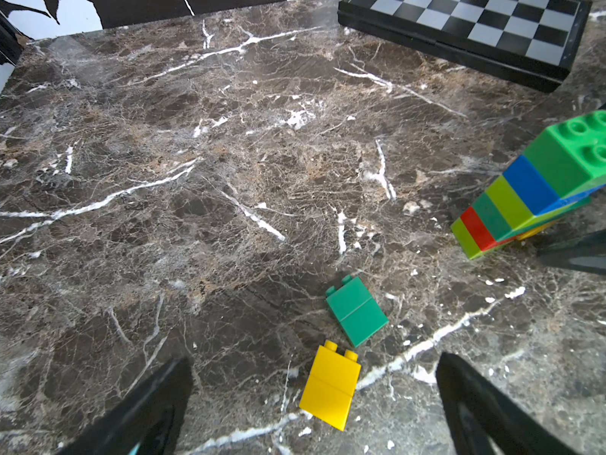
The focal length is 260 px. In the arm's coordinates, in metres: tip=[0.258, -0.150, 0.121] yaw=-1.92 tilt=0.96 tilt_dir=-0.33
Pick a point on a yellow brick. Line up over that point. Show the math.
Yellow brick: at (328, 391)
Where the gripper would land: (314, 365)
Offset right in the image: about 0.011 m
Offset up in the image: about -0.014 m
Image right, in the arm's axes = (cos(yaw), sin(yaw)) = (cos(-1.92), sin(-1.92)) = (-0.342, -0.940)
Image up, in the arm's axes = (-sin(yaw), cos(yaw)) = (0.940, -0.342)
Move = offset right * image right + offset up * image up = 0.011 * (-0.342, -0.940) + (-0.014) * (0.940, -0.342) = (-0.017, -0.006) m
Goal = tip + move = (0.258, -0.150) + (-0.017, -0.006) = (0.241, -0.156) m
Distance to move = sqrt((-0.017)^2 + (-0.006)^2) = 0.018 m
Lined up before moving (within 0.02 m)? 0.018 < 0.02, so yes
